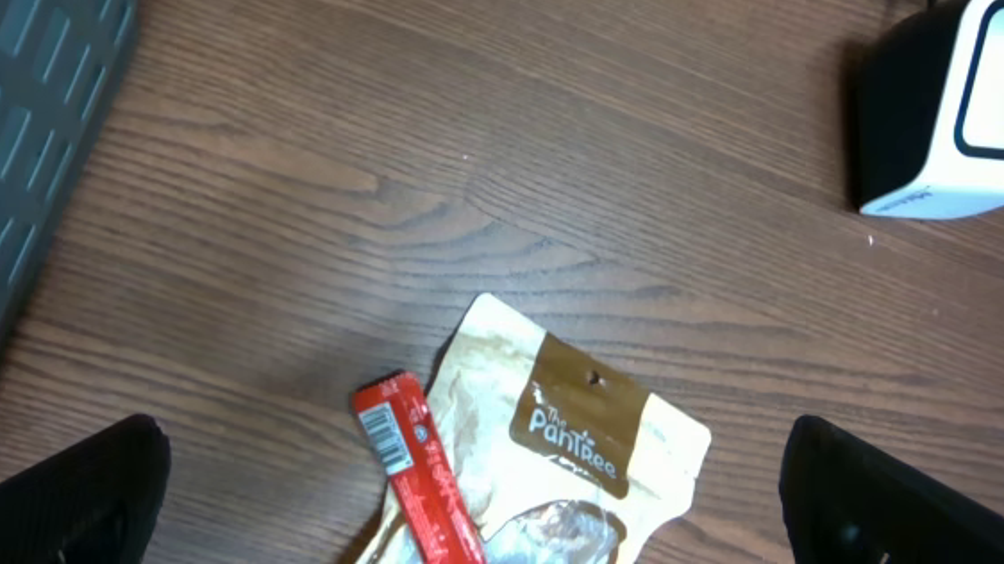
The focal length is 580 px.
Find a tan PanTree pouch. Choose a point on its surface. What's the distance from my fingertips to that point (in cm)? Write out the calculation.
Where the fingertips would meet: pixel (460, 449), depth ≈ 9.5 cm
Tan PanTree pouch: pixel (576, 454), depth ≈ 28.8 cm
Ahead = object depth − fingertip depth = 28.8 − 9.5 = 19.3 cm
Right of the fingertips ≈ 5.6 cm
Down from the fingertips ≈ 7.1 cm
Total distance = √(ahead² + right² + down²) = √(19.3² + 5.6² + 7.1²) = 21.3 cm
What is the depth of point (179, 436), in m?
0.275
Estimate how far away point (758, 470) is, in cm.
33.5
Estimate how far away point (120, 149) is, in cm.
28.6
